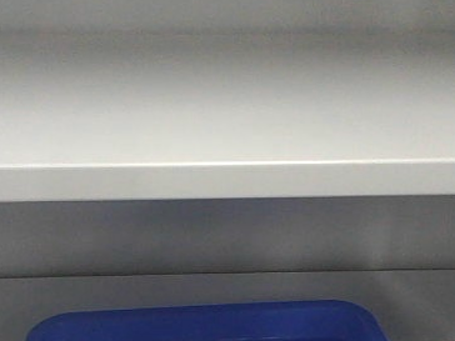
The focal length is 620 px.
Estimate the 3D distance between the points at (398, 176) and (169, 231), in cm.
44.6
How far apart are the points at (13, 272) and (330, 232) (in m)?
0.379
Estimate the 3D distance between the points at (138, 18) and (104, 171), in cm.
37.0
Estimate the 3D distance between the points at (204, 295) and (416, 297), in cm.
23.8
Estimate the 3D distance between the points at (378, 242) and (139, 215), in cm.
28.5
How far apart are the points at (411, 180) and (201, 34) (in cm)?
38.0
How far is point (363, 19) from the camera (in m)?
0.629
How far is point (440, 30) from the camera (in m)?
0.633
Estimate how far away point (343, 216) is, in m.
0.718
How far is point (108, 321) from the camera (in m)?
0.595
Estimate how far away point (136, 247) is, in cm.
72.6
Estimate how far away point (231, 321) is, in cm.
60.7
